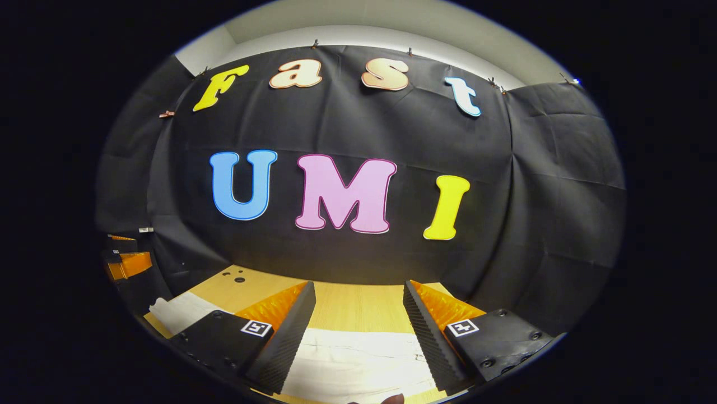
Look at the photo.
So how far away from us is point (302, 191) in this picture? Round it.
63 centimetres.
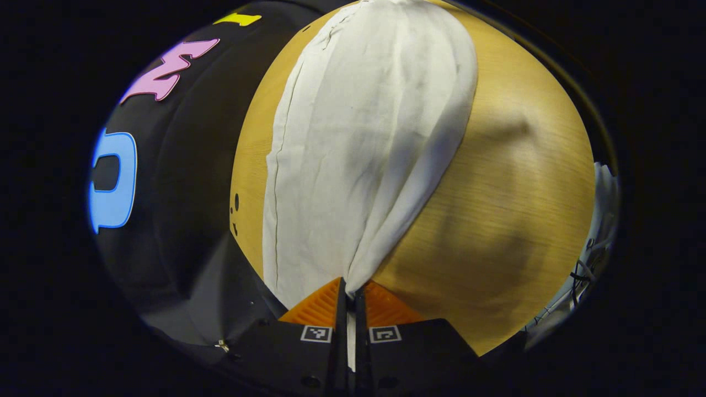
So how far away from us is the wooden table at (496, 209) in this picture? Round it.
8 centimetres.
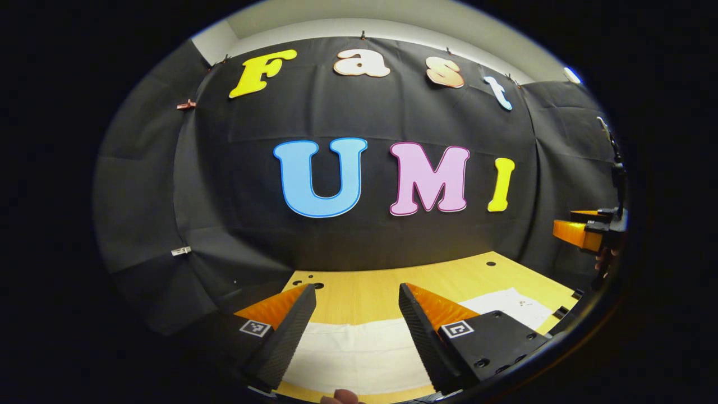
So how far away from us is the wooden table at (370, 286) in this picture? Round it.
67 centimetres.
